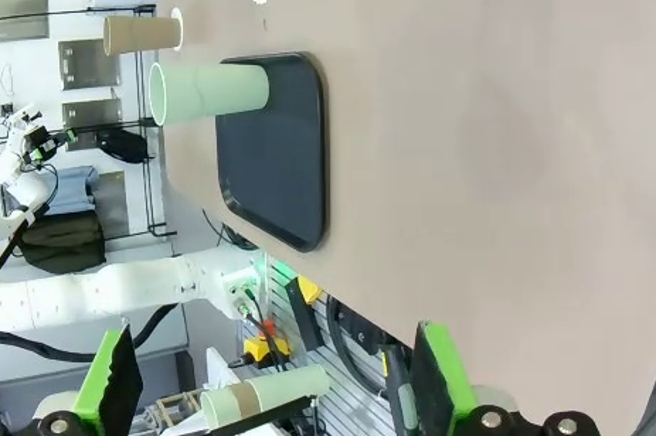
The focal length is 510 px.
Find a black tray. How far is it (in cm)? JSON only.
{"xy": [272, 181], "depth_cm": 76.6}
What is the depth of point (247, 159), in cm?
83.2
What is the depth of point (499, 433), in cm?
8.6
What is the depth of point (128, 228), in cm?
455.7
